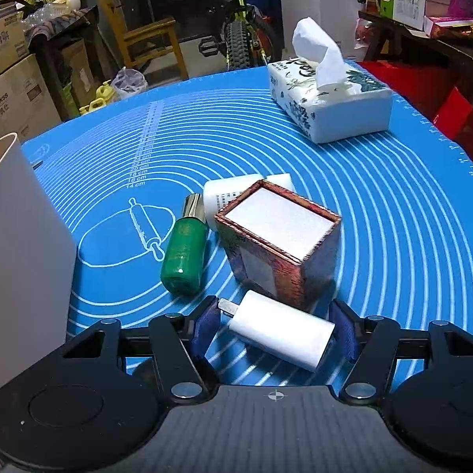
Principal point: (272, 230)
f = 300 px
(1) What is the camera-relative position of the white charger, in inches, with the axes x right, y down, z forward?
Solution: (0.1, 1.5, 4.6)
